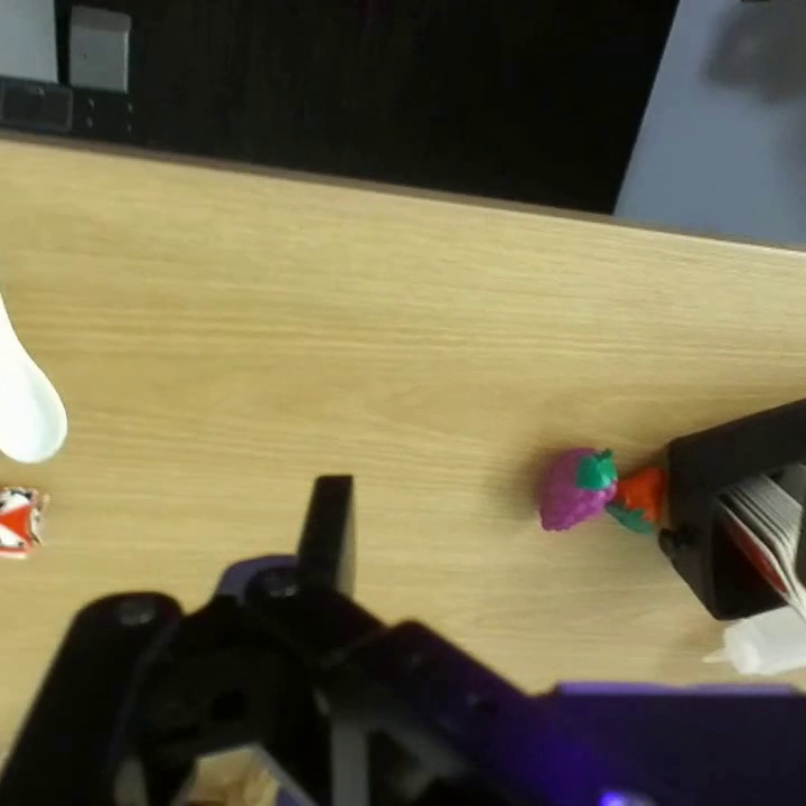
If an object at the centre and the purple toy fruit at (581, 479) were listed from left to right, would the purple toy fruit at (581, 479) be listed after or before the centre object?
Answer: after
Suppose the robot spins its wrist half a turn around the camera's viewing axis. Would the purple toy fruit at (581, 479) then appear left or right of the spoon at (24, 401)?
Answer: left
